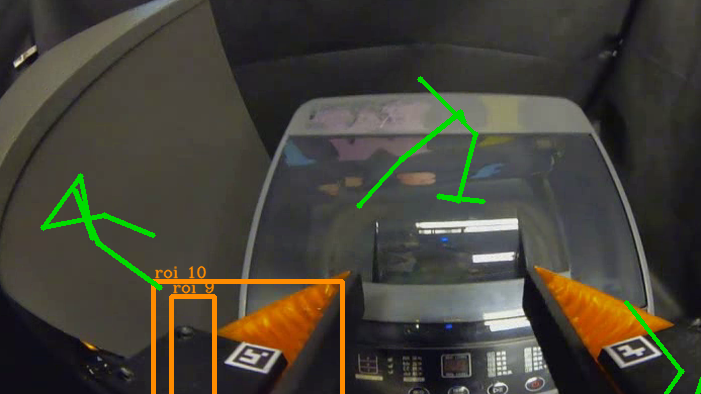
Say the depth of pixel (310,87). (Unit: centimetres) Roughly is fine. 87
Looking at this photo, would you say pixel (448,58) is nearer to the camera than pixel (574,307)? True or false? False.
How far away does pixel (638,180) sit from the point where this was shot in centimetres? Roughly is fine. 66
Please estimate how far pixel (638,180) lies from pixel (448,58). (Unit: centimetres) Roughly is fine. 70
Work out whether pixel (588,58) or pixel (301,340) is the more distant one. pixel (588,58)
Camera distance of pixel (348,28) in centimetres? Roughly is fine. 70
